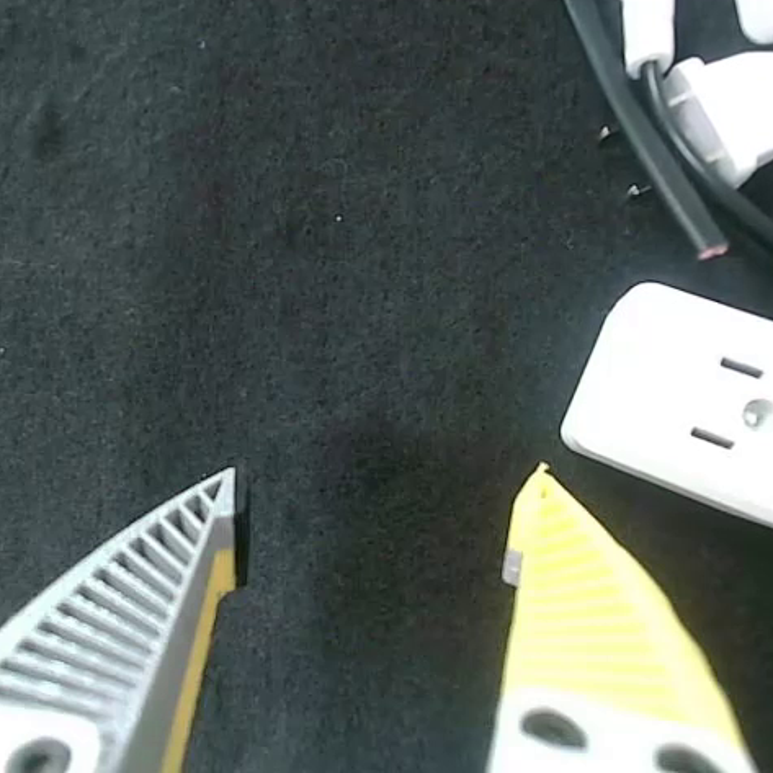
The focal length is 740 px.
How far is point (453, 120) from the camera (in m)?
0.14
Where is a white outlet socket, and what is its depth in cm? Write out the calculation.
Location: (708, 414)
Opposite edges: (687, 496), (750, 314)
Apparent size = sqrt((750 - 687)**2 + (496 - 314)**2) = 193 px
True size ~ 3.0 cm
Distance from the camera = focal length * true size / apparent size = 740 * 3.0 / 193 = 11.5 cm
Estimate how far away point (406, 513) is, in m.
0.14
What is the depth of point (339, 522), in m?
0.14
